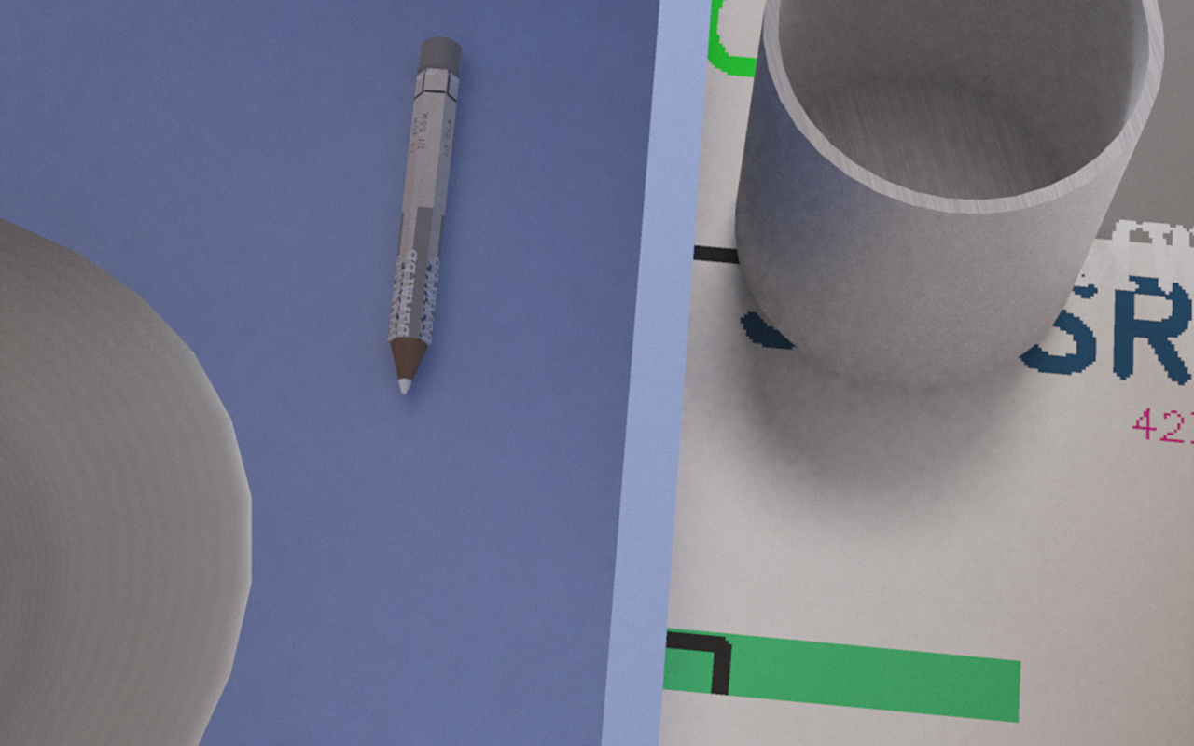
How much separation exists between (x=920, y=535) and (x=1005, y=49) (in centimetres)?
11.2

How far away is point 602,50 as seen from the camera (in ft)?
2.084

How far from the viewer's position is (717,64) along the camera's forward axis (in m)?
0.638

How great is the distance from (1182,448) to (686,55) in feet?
0.681

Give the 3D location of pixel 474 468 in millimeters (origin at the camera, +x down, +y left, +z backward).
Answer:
(21, 27, -595)

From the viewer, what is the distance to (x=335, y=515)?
590 millimetres

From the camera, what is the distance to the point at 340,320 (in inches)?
23.93

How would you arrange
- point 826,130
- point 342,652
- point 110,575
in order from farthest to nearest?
point 826,130
point 342,652
point 110,575

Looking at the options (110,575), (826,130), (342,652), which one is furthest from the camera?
(826,130)

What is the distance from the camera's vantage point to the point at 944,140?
2.055 feet

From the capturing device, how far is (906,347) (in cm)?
58.5

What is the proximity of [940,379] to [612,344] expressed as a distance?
74 millimetres

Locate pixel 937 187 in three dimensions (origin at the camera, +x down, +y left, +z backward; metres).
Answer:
(-0.043, -0.079, -0.622)

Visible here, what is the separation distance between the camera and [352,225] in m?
0.617

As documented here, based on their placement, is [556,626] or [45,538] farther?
[556,626]

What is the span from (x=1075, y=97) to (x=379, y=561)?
185mm

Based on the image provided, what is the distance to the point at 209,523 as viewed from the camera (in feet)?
1.520

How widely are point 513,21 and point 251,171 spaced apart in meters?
0.072

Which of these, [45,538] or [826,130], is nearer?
[45,538]

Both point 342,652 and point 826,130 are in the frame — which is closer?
point 342,652

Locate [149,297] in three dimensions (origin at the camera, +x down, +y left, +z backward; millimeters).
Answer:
(-17, 101, -609)

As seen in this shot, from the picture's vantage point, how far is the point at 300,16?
0.637 m

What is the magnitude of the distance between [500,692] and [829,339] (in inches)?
4.20
